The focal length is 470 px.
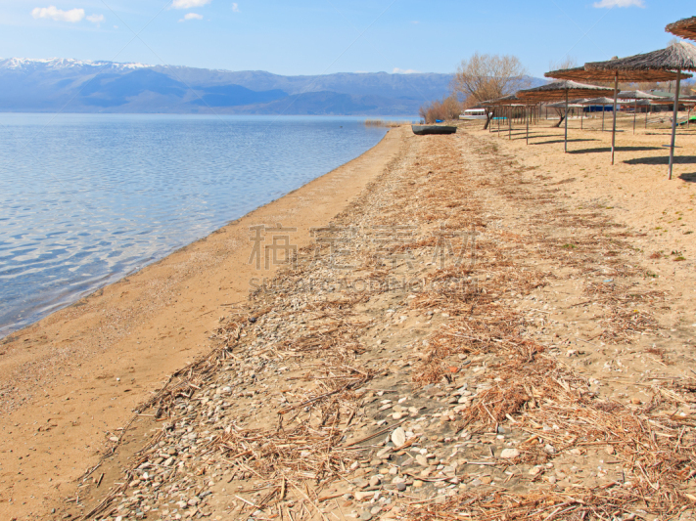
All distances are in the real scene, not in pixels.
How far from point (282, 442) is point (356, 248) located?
619 centimetres

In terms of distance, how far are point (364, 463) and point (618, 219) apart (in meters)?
8.16

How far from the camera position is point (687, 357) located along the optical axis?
400cm

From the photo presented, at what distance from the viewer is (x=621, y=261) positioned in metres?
6.77

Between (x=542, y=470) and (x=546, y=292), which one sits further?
(x=546, y=292)

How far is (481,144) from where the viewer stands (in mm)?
32097

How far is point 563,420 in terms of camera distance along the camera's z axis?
3.39 metres

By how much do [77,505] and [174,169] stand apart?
29.3 m

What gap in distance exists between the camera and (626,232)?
8.27 meters

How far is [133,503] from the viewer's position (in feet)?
10.7

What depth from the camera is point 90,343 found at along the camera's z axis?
6.60 metres

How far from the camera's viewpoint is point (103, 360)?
19.8ft

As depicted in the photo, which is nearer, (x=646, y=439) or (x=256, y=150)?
(x=646, y=439)

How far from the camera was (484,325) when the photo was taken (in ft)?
16.9

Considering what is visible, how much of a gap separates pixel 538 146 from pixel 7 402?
2527 cm

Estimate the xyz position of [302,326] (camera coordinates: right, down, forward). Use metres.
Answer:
(-0.56, 0.83, 5.94)

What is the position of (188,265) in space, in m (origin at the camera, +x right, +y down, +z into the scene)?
(-3.39, 0.10, 10.21)

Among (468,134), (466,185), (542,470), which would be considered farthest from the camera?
(468,134)

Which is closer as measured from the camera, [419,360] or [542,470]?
[542,470]

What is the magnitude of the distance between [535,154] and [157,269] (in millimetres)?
17573

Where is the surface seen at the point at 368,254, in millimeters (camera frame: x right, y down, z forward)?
(389, -111, 8906)

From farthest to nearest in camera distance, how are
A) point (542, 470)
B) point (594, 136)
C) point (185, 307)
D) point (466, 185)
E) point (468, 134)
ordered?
1. point (468, 134)
2. point (594, 136)
3. point (466, 185)
4. point (185, 307)
5. point (542, 470)

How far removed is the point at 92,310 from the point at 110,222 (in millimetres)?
8436
